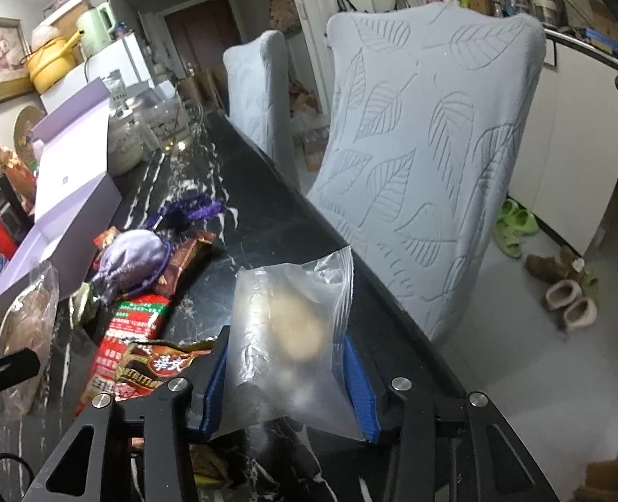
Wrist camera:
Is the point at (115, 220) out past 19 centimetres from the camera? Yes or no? Yes
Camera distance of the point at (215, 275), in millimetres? Maybe 199 millimetres.
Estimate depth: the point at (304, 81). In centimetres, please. It's about 206.2 centimetres away.
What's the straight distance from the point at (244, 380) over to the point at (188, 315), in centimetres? Roughly 10.9 centimetres.
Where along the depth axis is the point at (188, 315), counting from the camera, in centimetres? Estimated at 17.4 centimetres.
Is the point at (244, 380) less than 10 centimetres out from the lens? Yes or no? Yes
